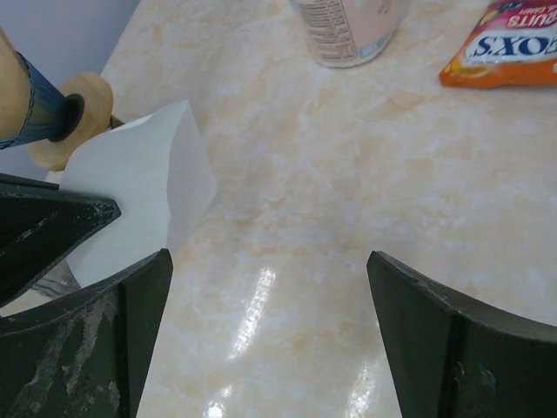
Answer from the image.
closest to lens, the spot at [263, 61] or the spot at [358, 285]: spot at [358, 285]
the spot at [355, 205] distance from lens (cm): 35.8
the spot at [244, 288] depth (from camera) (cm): 38.0
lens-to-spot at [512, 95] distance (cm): 32.8
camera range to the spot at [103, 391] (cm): 8.9
